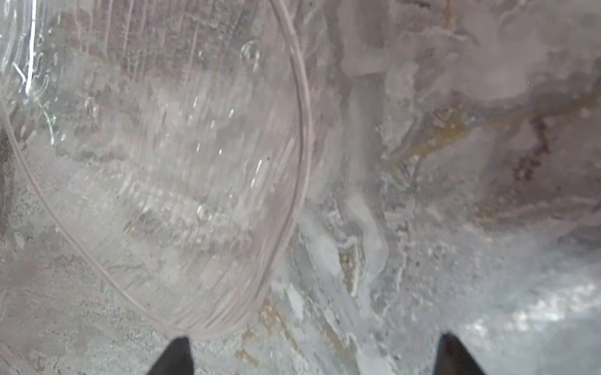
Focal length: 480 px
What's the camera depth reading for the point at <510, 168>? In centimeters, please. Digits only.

10.8

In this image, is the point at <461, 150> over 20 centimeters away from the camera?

No.

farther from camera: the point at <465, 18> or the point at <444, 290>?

point at <444, 290>

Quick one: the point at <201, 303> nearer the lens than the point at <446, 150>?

No.

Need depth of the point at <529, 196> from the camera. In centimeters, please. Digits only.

10.8

